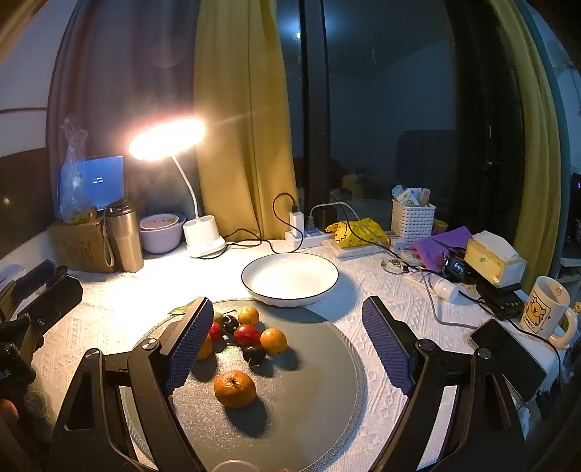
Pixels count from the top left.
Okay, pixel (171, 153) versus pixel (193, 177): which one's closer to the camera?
Pixel (171, 153) is the nearer one.
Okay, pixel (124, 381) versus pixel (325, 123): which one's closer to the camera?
Pixel (124, 381) is the nearer one.
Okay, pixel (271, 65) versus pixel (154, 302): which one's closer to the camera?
Pixel (154, 302) is the nearer one.
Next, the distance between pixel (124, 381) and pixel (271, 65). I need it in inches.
Just about 22.8 in.
